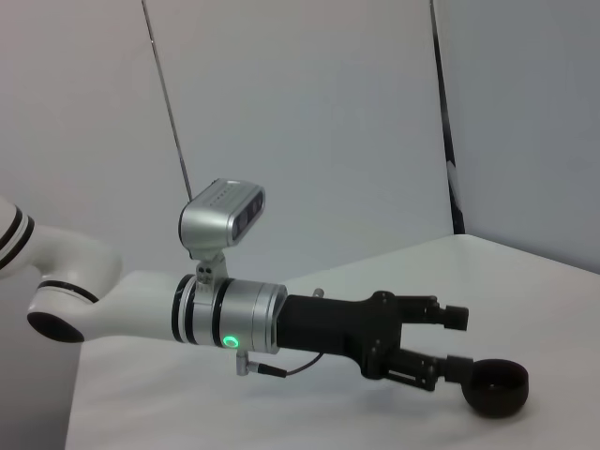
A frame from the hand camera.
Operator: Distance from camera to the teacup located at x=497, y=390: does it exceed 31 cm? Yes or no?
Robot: yes
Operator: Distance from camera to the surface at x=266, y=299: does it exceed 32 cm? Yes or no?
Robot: yes
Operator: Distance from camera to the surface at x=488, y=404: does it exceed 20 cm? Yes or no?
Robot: yes
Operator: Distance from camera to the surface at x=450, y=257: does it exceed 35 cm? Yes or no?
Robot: yes
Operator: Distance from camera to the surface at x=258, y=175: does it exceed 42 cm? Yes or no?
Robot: yes
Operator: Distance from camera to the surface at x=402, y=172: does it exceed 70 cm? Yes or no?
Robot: yes
